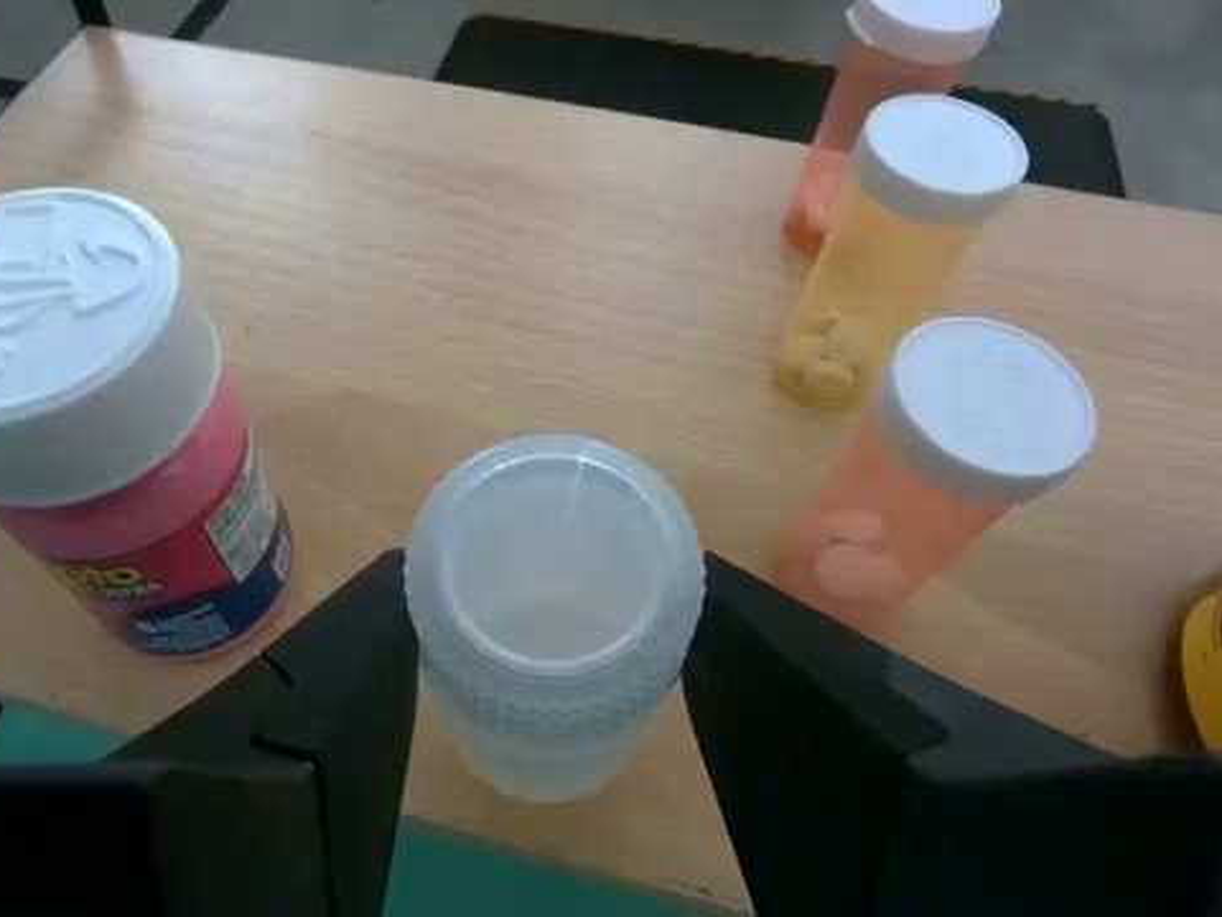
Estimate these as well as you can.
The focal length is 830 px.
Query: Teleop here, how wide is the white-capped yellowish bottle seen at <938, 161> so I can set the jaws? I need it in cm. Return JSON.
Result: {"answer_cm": 2.4}
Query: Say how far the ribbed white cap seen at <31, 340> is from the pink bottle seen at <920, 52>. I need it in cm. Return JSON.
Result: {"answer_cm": 16.2}
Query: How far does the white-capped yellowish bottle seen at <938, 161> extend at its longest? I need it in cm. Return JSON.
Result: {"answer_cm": 6.4}
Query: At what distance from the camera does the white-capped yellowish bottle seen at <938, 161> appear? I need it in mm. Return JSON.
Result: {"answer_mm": 132}
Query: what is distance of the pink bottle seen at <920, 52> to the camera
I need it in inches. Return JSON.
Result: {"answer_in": 6.2}
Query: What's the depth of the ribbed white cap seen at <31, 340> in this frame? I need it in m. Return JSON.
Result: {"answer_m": 0.093}
